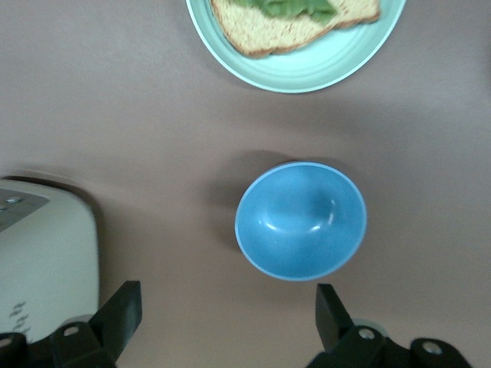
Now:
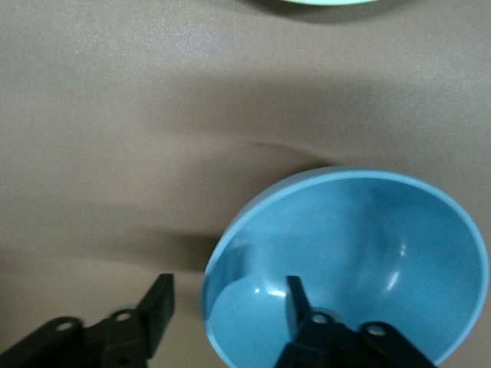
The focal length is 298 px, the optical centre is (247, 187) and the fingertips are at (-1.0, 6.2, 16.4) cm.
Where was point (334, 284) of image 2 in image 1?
[301, 219]
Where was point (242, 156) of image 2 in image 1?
[254, 154]
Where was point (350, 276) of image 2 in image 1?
[309, 215]
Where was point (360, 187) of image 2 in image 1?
[310, 170]
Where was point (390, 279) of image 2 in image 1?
[329, 218]
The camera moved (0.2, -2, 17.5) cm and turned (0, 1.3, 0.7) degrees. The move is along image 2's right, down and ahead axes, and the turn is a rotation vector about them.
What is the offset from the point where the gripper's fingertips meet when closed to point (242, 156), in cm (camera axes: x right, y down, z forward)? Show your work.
In image 1: (254, 154)
Lens distortion: small
Without the rotation = (254, 154) rotated by (0, -1.3, -0.7) degrees = (247, 154)
Disparity in x = 247 - 242 = 5 px, too small to triangulate
Depth ≈ 16.9 cm
Right of the camera = (x - centre x) * depth / focal length = (242 - 247) * 16.9 / 298 = -0.3 cm
Down from the camera = (y - centre y) * depth / focal length = (156 - 187) * 16.9 / 298 = -1.8 cm
Offset = (right, down, depth) - fingertips = (-0.3, -1.8, 16.9) - (-1.0, 6.2, 16.4) = (0.7, -8.0, 0.5) cm
Would closing now pinch that exact spot? no
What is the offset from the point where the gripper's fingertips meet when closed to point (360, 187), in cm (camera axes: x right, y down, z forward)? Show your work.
In image 1: (310, 170)
Lens distortion: small
Without the rotation = (310, 170) rotated by (0, -1.3, -0.7) degrees = (303, 169)
Disparity in x = 303 - 360 = -57 px
Pixels from centre = 303 - 247 = 56 px
Depth = (focal length * move right - pixels from centre * move ahead) / disparity = (298 * 0.2 - 56 * 17.5) / (-57) = (59.6 - 980) / (-57) = -920.4 / (-57) = 16.1 cm
Right of the camera = (x - centre x) * depth / focal length = (360 - 247) * 16.1 / 298 = 6.1 cm
Down from the camera = (y - centre y) * depth / focal length = (187 - 187) * 16.1 / 298 = 0.0 cm
Offset = (right, down, depth) - fingertips = (6.1, 0.0, 16.1) - (-1.0, 6.2, 16.4) = (7.1, -6.2, -0.3) cm
Would closing now pinch that exact spot? no
